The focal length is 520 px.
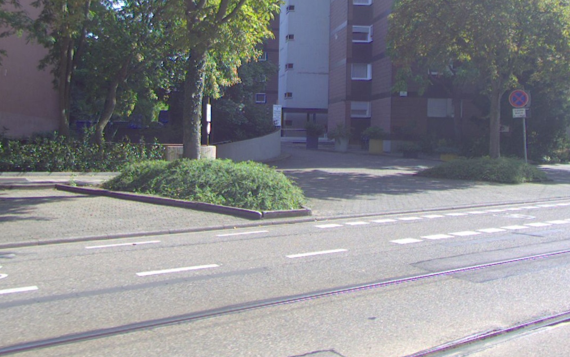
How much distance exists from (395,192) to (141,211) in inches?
265

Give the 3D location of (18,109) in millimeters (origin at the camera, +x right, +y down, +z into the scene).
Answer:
(-16219, -4008, 30126)

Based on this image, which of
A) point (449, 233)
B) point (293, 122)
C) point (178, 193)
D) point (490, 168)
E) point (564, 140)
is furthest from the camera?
point (293, 122)

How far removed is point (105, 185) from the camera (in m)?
11.8

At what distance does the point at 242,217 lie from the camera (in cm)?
927

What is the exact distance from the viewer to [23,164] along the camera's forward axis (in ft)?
49.5

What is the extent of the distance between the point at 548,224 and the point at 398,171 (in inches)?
407

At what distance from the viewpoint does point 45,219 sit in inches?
329

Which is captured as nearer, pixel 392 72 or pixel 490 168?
pixel 490 168

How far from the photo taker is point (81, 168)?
51.3ft

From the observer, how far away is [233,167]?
1147cm

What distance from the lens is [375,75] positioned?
38.0 metres

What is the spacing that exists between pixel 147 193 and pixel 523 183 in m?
11.7

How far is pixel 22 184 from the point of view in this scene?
40.1ft

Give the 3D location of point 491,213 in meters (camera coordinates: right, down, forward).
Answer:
(4.05, 0.64, 10.87)

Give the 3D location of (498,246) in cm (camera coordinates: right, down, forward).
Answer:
(282, 85, 737)

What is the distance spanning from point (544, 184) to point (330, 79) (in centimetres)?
2821

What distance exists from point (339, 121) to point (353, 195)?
77.3ft

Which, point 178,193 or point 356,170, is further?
point 356,170

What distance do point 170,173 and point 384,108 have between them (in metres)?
26.7

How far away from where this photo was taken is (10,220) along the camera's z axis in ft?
26.7

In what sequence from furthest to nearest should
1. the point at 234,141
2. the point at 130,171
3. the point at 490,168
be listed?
the point at 234,141
the point at 490,168
the point at 130,171

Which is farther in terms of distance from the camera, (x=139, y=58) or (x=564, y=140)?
(x=564, y=140)
